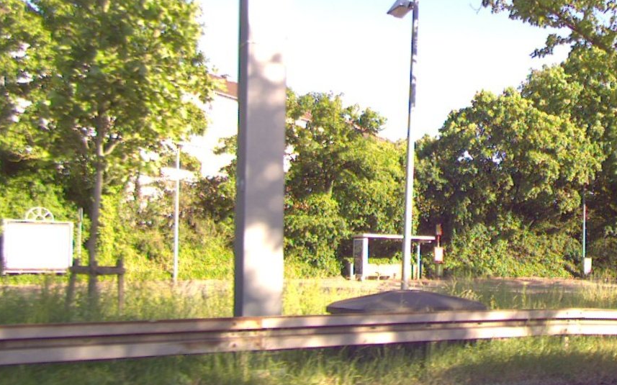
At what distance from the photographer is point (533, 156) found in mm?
35475

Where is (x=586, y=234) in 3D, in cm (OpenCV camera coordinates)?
(1803, 259, 4390)

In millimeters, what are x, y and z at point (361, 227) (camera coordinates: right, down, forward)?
(3220, 1947, 42176)

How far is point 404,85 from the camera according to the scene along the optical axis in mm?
13650

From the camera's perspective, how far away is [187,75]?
414 inches

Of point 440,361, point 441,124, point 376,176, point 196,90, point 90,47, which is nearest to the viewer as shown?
point 440,361

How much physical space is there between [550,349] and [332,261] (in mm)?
30126

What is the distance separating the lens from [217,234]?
124 feet

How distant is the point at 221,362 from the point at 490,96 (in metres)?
36.2

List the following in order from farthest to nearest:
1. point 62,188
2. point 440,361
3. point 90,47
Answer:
point 62,188, point 90,47, point 440,361

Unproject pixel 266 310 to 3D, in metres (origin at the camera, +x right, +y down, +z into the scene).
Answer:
(-0.41, 1.16, 7.40)

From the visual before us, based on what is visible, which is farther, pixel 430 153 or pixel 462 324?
pixel 430 153

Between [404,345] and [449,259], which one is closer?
[404,345]

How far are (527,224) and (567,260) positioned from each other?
3.61m

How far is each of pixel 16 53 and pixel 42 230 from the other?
23.0 ft

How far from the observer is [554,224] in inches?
1670

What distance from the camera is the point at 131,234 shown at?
35632 mm

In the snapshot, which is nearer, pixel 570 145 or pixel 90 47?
pixel 90 47

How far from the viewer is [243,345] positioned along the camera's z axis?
672cm

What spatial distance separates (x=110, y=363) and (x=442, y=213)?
35.8 m

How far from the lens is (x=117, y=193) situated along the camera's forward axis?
1447 inches

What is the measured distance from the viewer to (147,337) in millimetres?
6481

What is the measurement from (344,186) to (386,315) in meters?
31.1
